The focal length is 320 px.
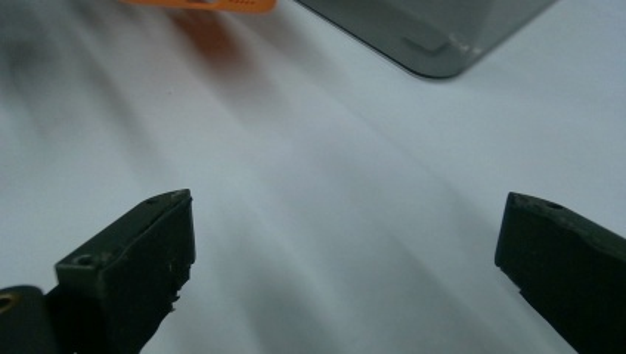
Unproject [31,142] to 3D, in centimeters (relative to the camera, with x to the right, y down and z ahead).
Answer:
(-13.7, -1.7, 15.6)

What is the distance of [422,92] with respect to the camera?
0.165 metres

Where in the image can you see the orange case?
(207, 5)

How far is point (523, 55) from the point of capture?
179 millimetres

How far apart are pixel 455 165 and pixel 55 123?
0.197 meters

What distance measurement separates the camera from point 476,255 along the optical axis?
12.1 centimetres

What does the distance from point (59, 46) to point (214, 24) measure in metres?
0.095

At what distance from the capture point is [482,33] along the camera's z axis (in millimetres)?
188

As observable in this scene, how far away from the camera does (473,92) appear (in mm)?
165

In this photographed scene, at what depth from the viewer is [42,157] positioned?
0.151 metres

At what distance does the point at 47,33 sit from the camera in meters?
0.202

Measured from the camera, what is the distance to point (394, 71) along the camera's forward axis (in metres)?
0.174

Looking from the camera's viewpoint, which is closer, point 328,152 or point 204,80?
point 328,152

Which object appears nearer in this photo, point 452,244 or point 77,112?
point 452,244

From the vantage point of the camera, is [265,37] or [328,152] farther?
[265,37]

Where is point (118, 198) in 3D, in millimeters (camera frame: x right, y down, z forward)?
(-83, 9, 138)

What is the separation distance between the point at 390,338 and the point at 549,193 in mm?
91

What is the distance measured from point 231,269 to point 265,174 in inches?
1.68
